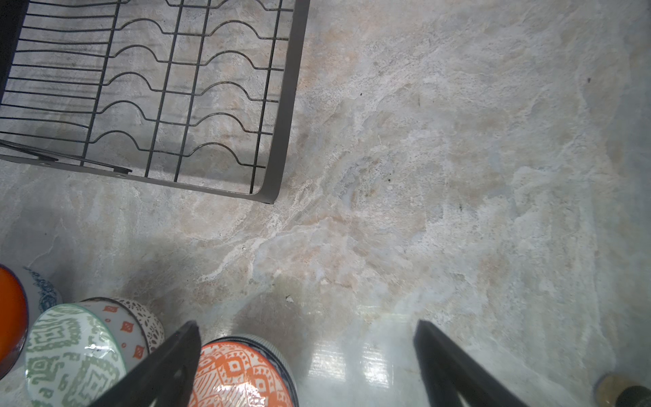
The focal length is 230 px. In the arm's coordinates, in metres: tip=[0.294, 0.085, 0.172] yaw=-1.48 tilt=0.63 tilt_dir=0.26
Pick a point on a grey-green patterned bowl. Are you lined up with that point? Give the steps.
Grey-green patterned bowl: at (75, 363)
Where the gripper would land, going straight down: (323, 275)
Error right in the image ≈ -0.252 m
Error up in the image ≈ -0.080 m
Image right, in the arm's axes = (cos(yaw), sin(yaw)) = (cos(-1.48), sin(-1.48)) = (0.091, -0.996)
Image up, in the arm's axes = (-sin(yaw), cos(yaw)) = (0.996, 0.091)
Move = error right * image right + error up * image up = -0.252 * (0.091, -0.996) + (-0.080) * (0.996, 0.091) = (-0.103, 0.244) m
New position = tip + move = (0.294, 0.085) + (-0.103, 0.244) = (0.191, 0.329) m
Distance to move = sqrt((-0.103)^2 + 0.244^2) = 0.265 m
Lined up (within 0.02 m)? 0.265 >= 0.02, so no
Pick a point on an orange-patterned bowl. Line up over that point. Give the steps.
Orange-patterned bowl: at (242, 376)
Where the gripper would land, going straight down: (323, 275)
Error right in the image ≈ -0.060 m
Error up in the image ≈ -0.063 m
Image right, in the arm's axes = (cos(yaw), sin(yaw)) = (cos(-1.48), sin(-1.48)) = (0.091, -0.996)
Image up, in the arm's axes = (-sin(yaw), cos(yaw)) = (0.996, 0.091)
Move = error right * image right + error up * image up = -0.060 * (0.091, -0.996) + (-0.063) * (0.996, 0.091) = (-0.068, 0.054) m
New position = tip + move = (0.294, 0.085) + (-0.068, 0.054) = (0.226, 0.139) m
Distance to move = sqrt((-0.068)^2 + 0.054^2) = 0.087 m
Lined up to begin with (within 0.02 m)? 0.087 >= 0.02, so no
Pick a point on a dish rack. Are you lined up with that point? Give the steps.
Dish rack: at (148, 91)
Where the gripper would land, going straight down: (323, 275)
Error right in the image ≈ -0.224 m
Error up in the image ≈ 0.217 m
Image right, in the arm's axes = (cos(yaw), sin(yaw)) = (cos(-1.48), sin(-1.48)) = (0.091, -0.996)
Image up, in the arm's axes = (-sin(yaw), cos(yaw)) = (0.996, 0.091)
Move = error right * image right + error up * image up = -0.224 * (0.091, -0.996) + 0.217 * (0.996, 0.091) = (0.196, 0.243) m
New position = tip + move = (0.294, 0.085) + (0.196, 0.243) = (0.490, 0.328) m
Distance to move = sqrt(0.196^2 + 0.243^2) = 0.312 m
Lined up (within 0.02 m)? 0.312 >= 0.02, so no
